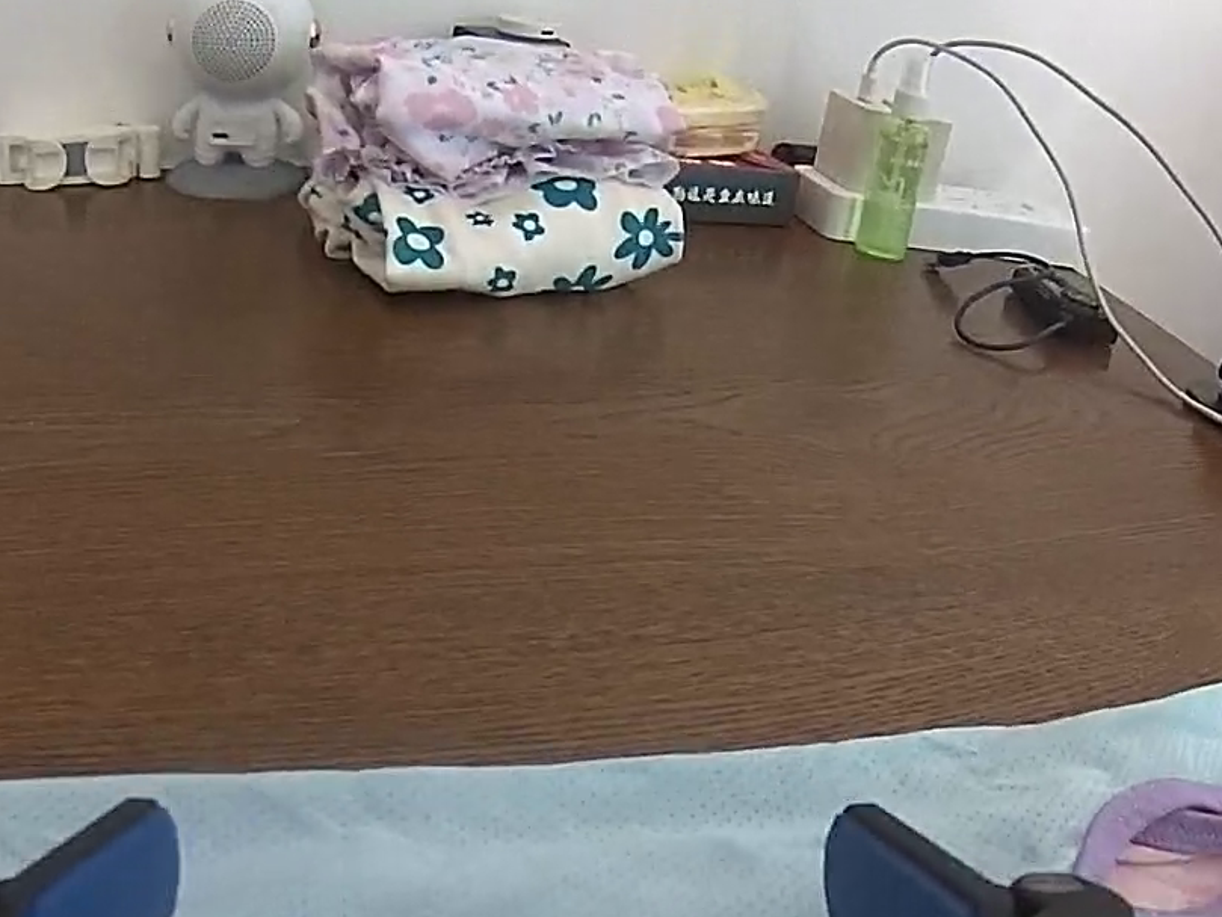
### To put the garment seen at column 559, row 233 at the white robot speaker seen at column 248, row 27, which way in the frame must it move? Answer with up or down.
Up

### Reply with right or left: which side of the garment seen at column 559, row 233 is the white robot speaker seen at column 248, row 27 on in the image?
Left

